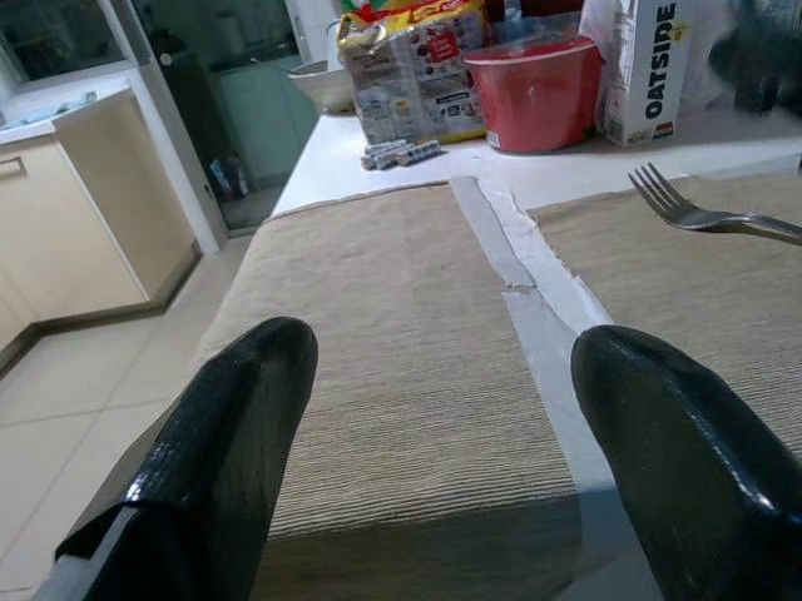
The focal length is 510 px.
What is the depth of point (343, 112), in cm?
75.3
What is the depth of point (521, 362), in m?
0.23
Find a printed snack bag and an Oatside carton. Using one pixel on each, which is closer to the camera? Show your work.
Printed snack bag: pixel (409, 74), depth ≈ 50.4 cm
Oatside carton: pixel (648, 69), depth ≈ 38.9 cm
Depths: 38.9 < 50.4
Closer to the camera: Oatside carton
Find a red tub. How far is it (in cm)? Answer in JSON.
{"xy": [540, 94], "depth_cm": 42.4}
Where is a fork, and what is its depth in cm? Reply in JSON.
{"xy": [709, 213], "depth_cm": 30.2}
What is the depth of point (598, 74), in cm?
41.8
